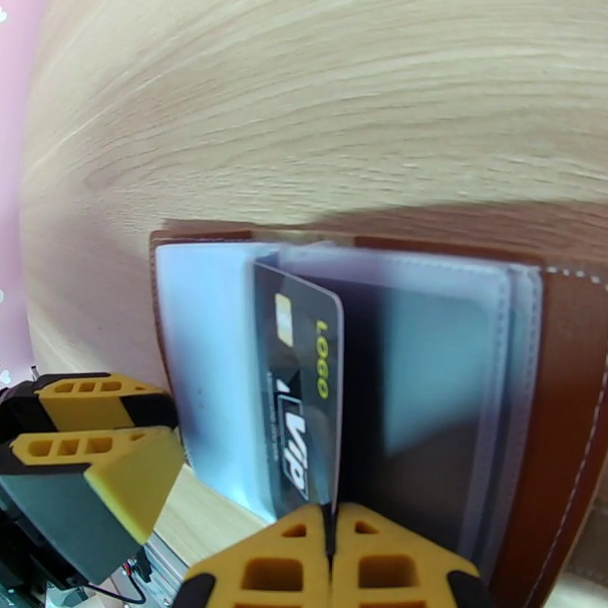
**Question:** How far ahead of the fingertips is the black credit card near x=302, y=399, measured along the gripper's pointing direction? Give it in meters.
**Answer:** about 0.024 meters

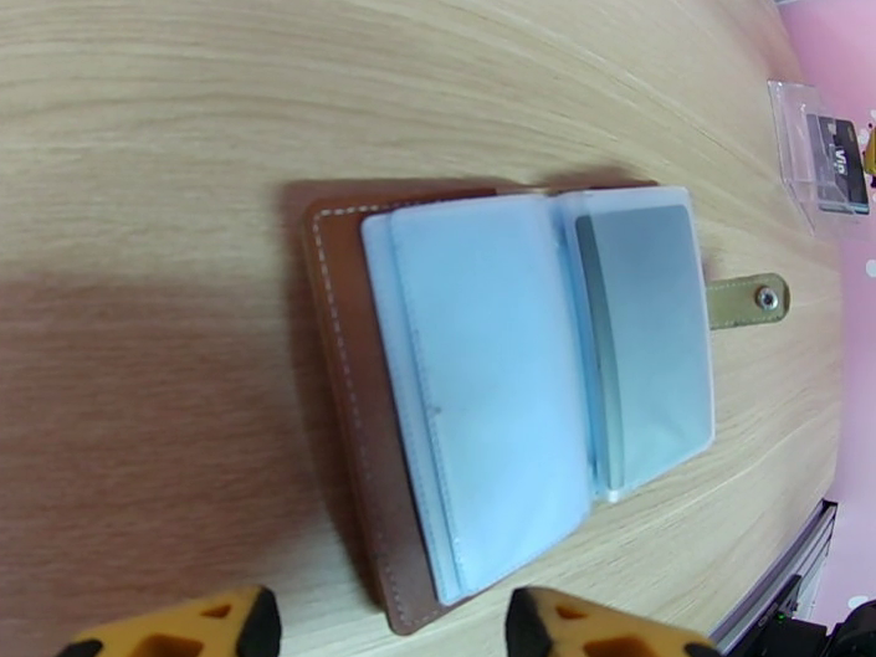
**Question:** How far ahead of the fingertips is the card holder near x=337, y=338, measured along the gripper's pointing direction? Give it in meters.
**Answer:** about 0.038 meters

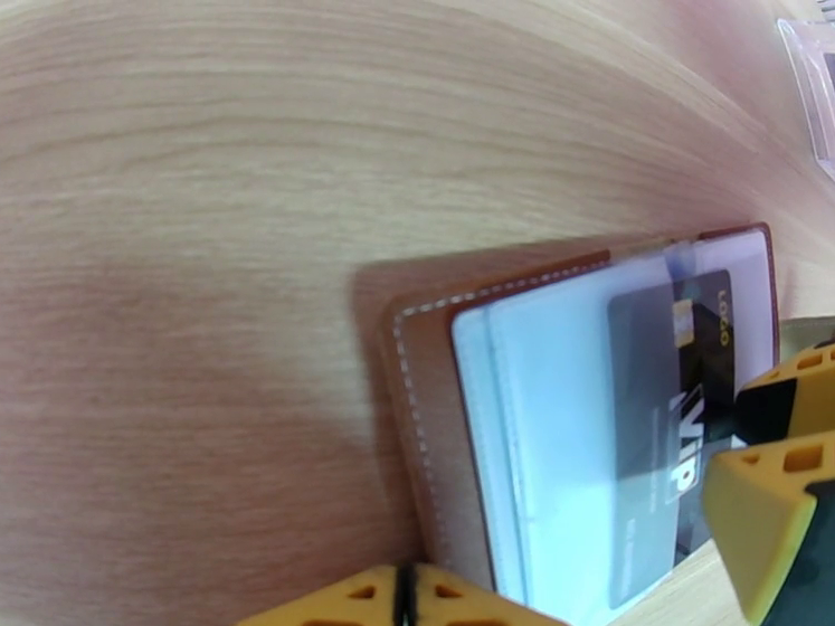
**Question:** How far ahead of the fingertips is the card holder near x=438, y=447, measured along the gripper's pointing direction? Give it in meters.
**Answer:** about 0.009 meters

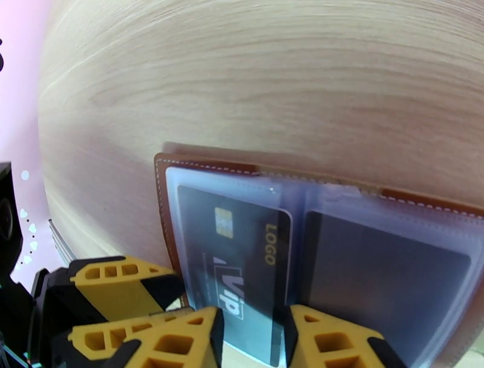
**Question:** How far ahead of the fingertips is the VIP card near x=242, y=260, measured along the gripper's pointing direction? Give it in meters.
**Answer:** about 0.015 meters

